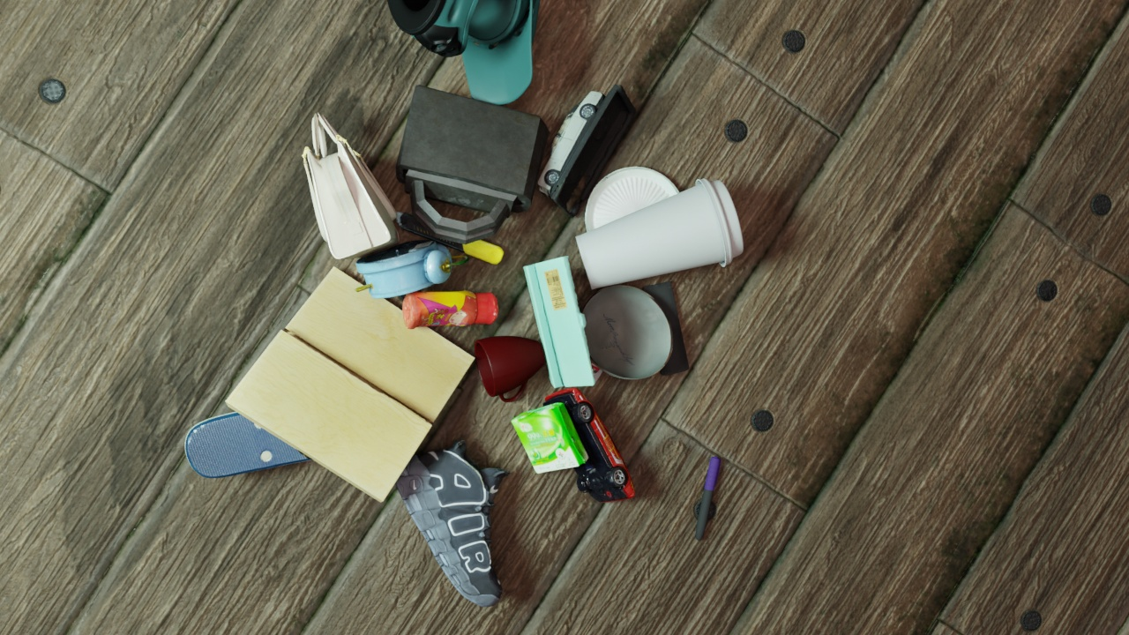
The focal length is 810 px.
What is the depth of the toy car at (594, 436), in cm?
121.0
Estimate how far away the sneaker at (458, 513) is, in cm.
119.0
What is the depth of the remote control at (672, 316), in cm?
124.3
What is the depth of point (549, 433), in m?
1.177
